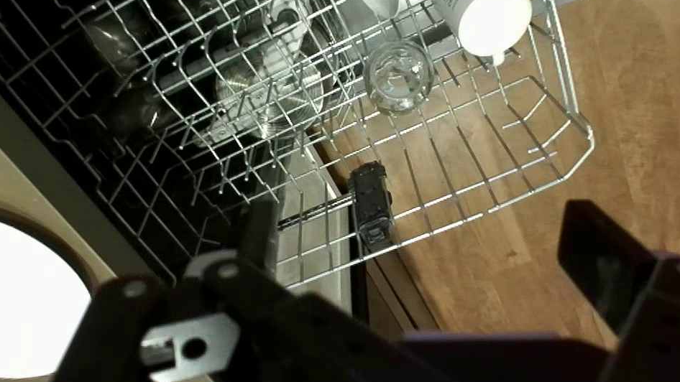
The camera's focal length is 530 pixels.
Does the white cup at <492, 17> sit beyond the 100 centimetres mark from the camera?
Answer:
No
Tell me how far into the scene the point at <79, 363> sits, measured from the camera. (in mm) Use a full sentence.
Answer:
The camera sees the point at <79, 363> at a depth of 87 millimetres.
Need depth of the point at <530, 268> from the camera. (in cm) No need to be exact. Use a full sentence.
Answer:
The estimated depth of the point at <530, 268> from the camera is 168 centimetres.
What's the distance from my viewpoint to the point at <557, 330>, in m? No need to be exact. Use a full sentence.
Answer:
The depth of the point at <557, 330> is 1.82 metres.
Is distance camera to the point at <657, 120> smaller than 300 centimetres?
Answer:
Yes
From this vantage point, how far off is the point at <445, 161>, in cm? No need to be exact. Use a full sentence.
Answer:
Relative to the camera, the point at <445, 161> sits at a depth of 146 centimetres.
